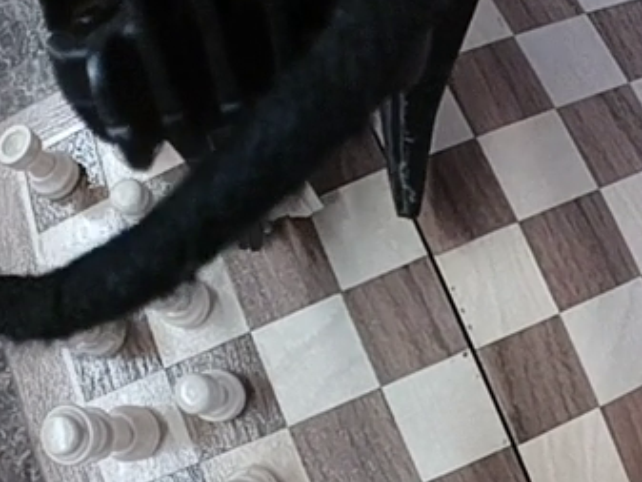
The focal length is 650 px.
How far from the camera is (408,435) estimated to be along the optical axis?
0.592ft

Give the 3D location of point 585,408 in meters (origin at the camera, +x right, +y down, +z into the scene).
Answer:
(0.077, 0.048, 0.176)

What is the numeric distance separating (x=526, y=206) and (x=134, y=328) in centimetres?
12.8

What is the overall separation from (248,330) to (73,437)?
6.6 cm

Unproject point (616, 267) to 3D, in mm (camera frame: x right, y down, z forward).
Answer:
(90, 7, 186)

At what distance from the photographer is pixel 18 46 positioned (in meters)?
0.269

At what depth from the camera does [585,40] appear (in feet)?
0.682

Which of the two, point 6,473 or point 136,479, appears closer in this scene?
point 136,479

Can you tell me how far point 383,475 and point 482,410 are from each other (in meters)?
0.034

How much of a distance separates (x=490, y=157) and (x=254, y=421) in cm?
10.9

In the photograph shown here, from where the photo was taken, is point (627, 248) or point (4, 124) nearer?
point (627, 248)

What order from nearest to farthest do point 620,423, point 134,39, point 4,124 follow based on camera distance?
1. point 134,39
2. point 620,423
3. point 4,124

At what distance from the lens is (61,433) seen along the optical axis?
14.6 centimetres

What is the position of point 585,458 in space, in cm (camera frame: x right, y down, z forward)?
(7.7, 6.3, 17.2)

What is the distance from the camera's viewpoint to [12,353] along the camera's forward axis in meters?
0.203

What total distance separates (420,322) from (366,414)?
0.102 ft

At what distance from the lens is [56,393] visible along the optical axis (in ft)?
0.651

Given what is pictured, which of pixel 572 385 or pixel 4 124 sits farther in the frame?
pixel 4 124

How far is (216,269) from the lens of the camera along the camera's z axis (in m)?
0.201

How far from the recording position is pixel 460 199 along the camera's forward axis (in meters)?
0.197

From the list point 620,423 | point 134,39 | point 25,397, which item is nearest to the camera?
point 134,39

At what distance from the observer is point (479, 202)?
19.6 cm

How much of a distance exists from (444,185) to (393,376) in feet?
0.199
